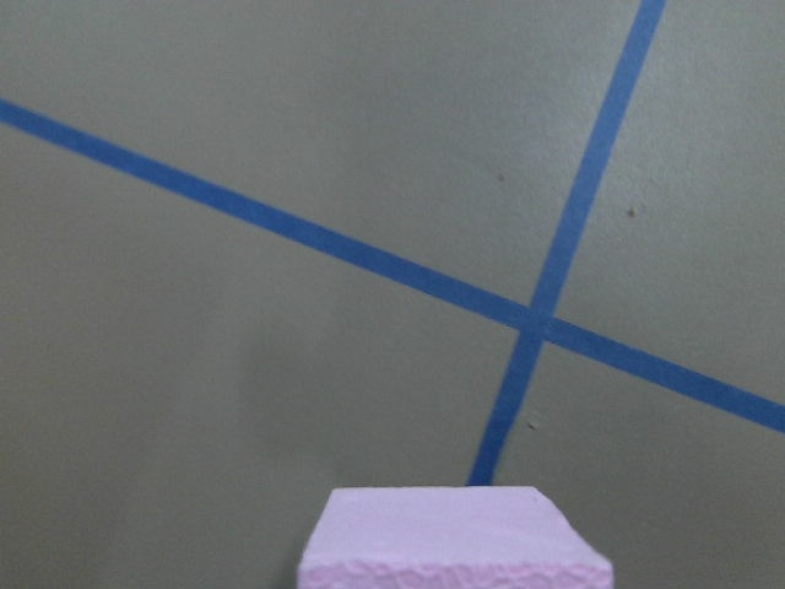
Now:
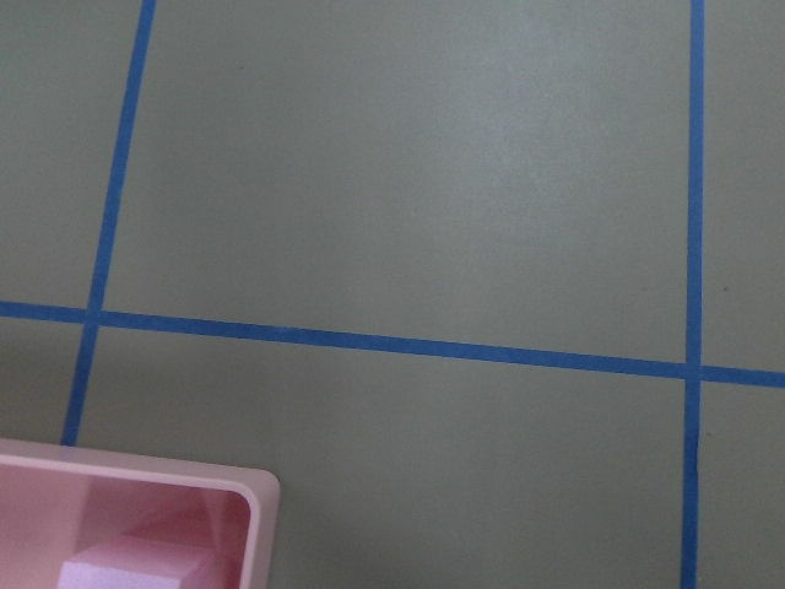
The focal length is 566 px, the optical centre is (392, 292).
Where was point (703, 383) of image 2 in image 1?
[549, 346]
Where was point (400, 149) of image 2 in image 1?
out of view
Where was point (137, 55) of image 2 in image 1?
out of view
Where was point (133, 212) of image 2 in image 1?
out of view
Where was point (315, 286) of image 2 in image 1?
[47, 58]
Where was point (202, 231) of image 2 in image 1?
out of view
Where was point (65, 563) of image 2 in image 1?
out of view
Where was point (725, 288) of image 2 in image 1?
[635, 215]
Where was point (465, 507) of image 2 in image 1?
[124, 416]
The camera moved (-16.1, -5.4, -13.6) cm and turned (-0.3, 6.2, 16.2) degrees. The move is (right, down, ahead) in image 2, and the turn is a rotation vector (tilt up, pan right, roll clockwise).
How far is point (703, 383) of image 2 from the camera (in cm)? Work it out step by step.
Same point in image 1: (549, 346)
Lens distortion: small
With the camera's turn undone = (549, 346) rotated by (0.3, -6.2, -16.2) degrees = (494, 305)
Shift in x = 494 − 703 = -209 px
Pixels from centre = 494 − 392 = 102 px
Depth = (focal length × move right − pixels from centre × move ahead) / shift = (566 × (-16.1) − 102 × (-13.6)) / (-209) = (-9112.6 − (-1387.2)) / (-209) = -7725.4 / (-209) = 37.0 cm
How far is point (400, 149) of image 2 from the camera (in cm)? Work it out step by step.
Same point in image 1: out of view, so can't triangulate
Depth ≈ 39.5 cm
